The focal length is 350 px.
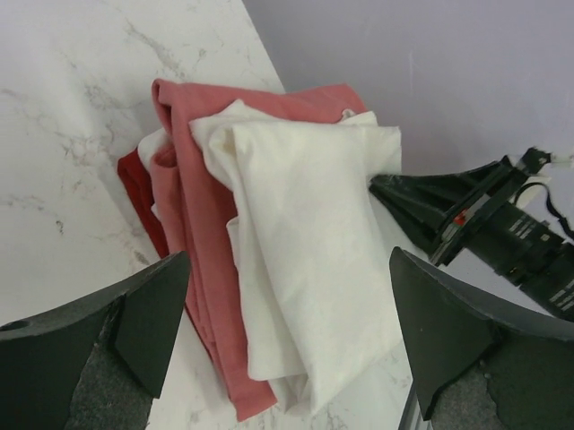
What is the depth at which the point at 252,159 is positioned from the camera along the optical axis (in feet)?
0.70

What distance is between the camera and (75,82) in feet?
0.80

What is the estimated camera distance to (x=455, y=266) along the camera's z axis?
1.629 ft

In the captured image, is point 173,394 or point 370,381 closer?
point 173,394

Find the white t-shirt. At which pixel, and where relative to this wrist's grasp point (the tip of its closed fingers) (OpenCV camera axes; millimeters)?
[305,251], offset (10, 3, 74)

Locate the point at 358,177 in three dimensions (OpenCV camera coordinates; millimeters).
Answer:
(54, -32, 286)

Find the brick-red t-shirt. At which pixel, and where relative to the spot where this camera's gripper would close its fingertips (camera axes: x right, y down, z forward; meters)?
(193,223), offset (-0.062, -0.014, 0.078)

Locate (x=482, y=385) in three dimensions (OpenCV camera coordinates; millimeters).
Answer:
(43, 38, 78)

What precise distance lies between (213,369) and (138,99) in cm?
22.0

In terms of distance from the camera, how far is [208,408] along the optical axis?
25.8 centimetres

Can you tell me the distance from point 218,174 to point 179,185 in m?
0.03

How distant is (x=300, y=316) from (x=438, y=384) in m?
0.12

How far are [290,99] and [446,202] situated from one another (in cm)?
16.6

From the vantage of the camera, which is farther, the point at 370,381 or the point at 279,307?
the point at 370,381

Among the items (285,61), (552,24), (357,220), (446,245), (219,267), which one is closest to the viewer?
(219,267)

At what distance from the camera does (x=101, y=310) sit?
0.09m

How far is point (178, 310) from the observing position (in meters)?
0.14

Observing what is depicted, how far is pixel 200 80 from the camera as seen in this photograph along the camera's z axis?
335 millimetres

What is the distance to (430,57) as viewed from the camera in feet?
1.32
